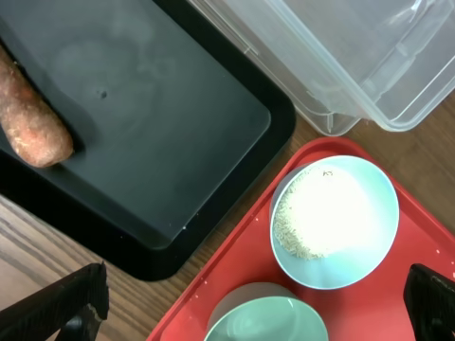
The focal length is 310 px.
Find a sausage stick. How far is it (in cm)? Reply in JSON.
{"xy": [37, 134], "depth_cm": 21.1}
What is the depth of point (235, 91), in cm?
26.7
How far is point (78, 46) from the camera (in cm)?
23.5
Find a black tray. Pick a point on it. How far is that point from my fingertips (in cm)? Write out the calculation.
Where the fingertips would meet: at (255, 280), depth ≈ 9.5 cm
Black tray: at (178, 117), depth ≈ 26.1 cm
Ahead = object depth − fingertip depth = 26.1 − 9.5 = 16.6 cm
Right of the fingertips ≈ -6.7 cm
Down from the fingertips ≈ -7.9 cm
Distance = √(ahead² + right² + down²) = √(16.6² + (-6.7)² + (-7.9)²) = 19.6 cm
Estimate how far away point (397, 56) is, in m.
0.292
